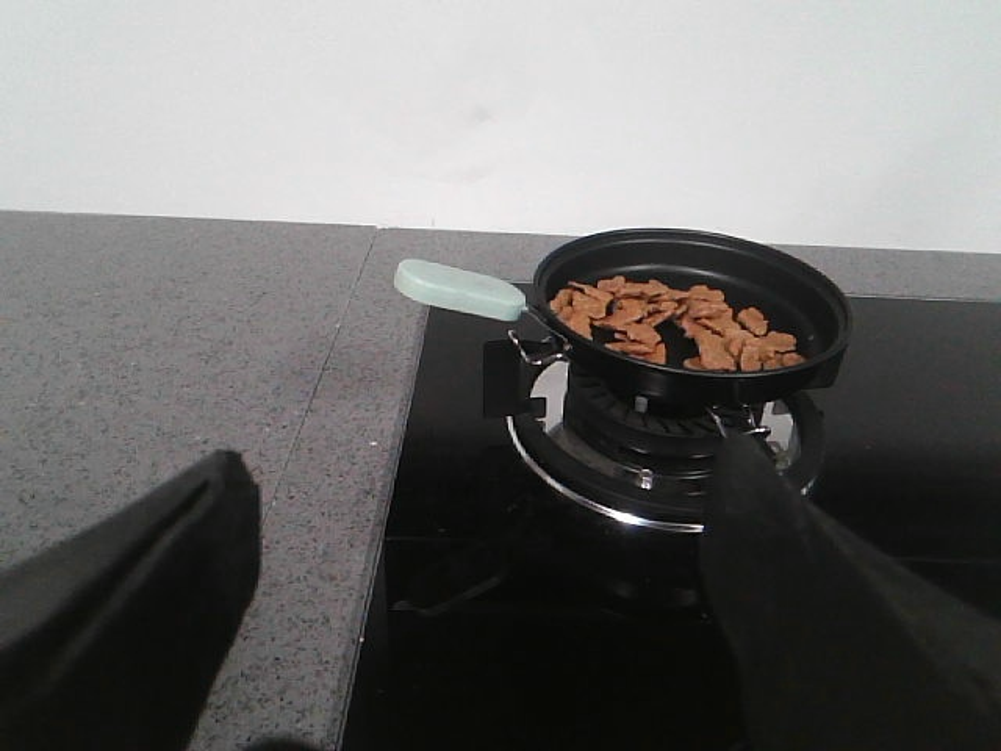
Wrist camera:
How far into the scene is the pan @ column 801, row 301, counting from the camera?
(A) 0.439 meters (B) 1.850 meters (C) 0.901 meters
A

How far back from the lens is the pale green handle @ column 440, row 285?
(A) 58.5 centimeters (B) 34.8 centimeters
B

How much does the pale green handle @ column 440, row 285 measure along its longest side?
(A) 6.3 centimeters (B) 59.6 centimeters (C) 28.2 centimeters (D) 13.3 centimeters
A

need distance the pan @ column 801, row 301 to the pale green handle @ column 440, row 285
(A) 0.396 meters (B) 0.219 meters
B

